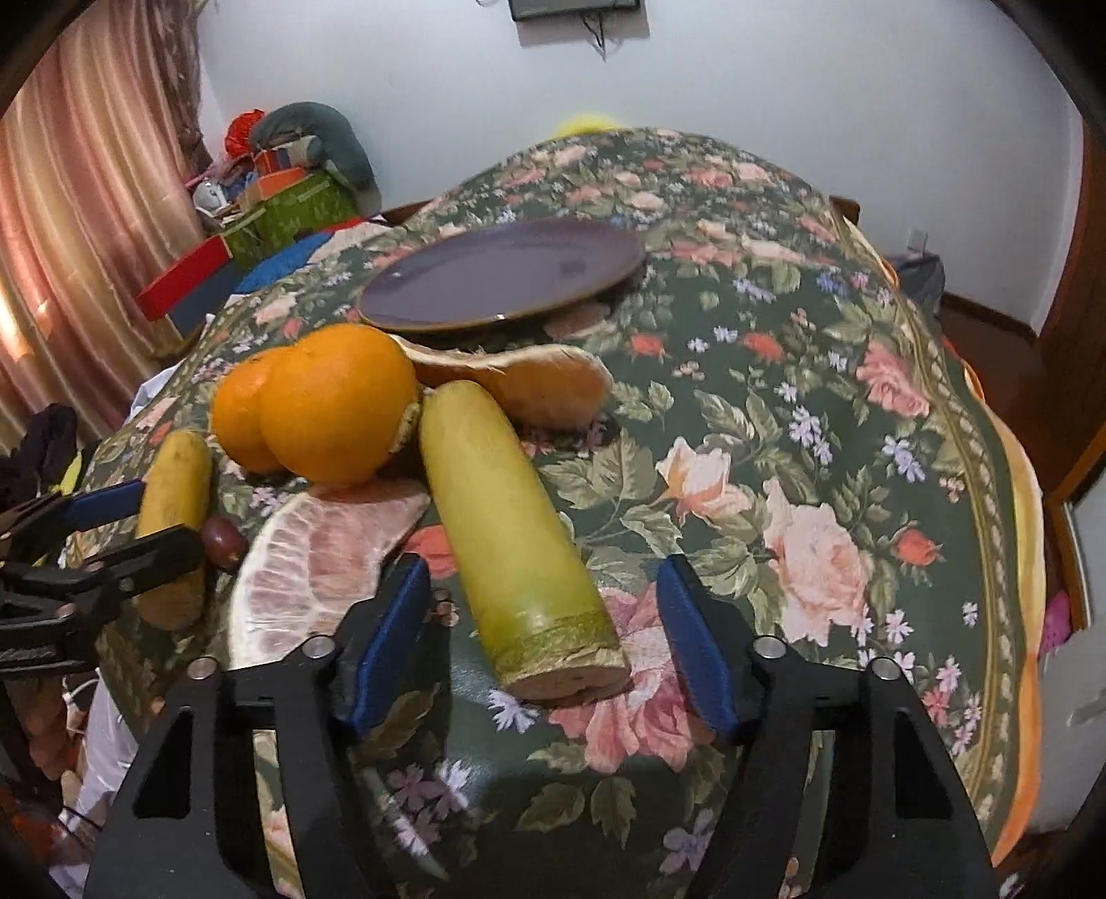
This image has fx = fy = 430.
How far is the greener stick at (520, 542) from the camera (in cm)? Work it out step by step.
Real size ≈ 3.1 cm
Edges: (458, 569), (563, 524)
Size in pixels = √((563 - 458)² + (569 - 524)²) = 114 px
Depth = focal length × real size / size in pixels = 430 × 3.1 / 114 = 11.7 cm
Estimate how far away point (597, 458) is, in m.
0.156
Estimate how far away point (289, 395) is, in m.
0.126
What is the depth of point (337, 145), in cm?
116.4
